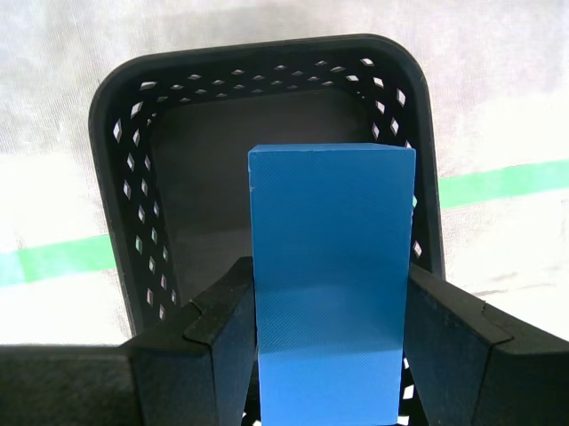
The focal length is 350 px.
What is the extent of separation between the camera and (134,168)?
0.161 meters

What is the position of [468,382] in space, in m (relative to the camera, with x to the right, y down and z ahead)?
(0.033, 0.031, 0.064)

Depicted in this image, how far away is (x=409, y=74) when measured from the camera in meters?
0.146

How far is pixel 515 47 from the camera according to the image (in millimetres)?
210

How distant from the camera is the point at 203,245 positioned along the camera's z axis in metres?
0.198

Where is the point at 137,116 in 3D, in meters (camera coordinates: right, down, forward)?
(-0.071, -0.046, 0.160)

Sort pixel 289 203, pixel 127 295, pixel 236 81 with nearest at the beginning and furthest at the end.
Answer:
pixel 289 203, pixel 127 295, pixel 236 81

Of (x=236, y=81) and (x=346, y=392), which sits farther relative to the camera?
(x=236, y=81)

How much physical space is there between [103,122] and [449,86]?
188mm

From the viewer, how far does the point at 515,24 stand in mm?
208

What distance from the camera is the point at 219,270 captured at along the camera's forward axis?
201 millimetres

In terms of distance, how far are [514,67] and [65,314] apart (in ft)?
0.992

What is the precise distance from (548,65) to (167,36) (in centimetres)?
22.8

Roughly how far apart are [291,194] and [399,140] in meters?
0.105

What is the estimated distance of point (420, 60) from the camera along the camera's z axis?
0.203 m

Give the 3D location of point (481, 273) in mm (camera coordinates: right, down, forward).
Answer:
(125, 38, 227)

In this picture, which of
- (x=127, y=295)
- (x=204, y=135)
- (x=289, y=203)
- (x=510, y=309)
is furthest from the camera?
(x=510, y=309)

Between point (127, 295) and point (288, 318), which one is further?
point (127, 295)

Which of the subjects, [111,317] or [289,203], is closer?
[289,203]

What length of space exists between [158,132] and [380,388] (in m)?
0.160

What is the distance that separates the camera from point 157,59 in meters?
0.132

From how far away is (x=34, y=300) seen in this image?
191 millimetres

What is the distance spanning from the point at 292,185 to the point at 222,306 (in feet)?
0.105
